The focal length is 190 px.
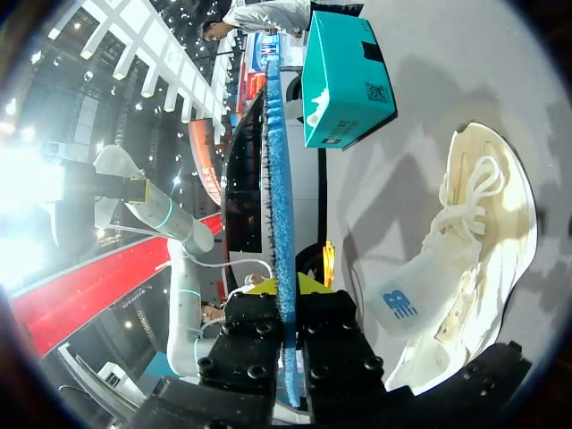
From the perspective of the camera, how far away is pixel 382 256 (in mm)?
387

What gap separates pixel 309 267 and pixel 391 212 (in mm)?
2469

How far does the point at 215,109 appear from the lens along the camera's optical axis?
249.96 inches

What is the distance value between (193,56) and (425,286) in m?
9.42

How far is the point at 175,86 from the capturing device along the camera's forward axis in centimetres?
483.2

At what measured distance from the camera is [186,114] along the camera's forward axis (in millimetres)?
5803

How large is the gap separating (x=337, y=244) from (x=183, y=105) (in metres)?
7.60

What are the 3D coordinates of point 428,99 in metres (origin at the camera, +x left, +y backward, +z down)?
(-0.215, -0.195, -0.164)

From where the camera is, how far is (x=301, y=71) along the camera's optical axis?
7.989 ft

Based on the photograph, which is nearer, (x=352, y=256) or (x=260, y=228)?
(x=352, y=256)

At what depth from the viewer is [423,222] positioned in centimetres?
24.9

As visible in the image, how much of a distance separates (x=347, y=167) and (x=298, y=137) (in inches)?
80.70

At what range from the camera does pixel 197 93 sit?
603.0 cm

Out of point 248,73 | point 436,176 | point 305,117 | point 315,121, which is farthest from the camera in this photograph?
point 248,73

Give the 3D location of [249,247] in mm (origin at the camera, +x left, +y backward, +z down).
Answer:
(560, -2700, 594)

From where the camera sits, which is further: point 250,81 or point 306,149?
point 250,81

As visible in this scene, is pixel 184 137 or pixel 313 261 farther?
pixel 184 137

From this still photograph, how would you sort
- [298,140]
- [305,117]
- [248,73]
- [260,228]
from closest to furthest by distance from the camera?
1. [305,117]
2. [298,140]
3. [260,228]
4. [248,73]

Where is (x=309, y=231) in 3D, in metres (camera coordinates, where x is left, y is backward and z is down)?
(-0.307, -2.653, 0.358)

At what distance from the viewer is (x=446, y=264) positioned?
9.5 centimetres

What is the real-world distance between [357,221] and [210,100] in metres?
7.85

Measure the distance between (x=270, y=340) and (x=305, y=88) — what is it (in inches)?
29.57

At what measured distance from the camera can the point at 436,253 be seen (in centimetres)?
10.5
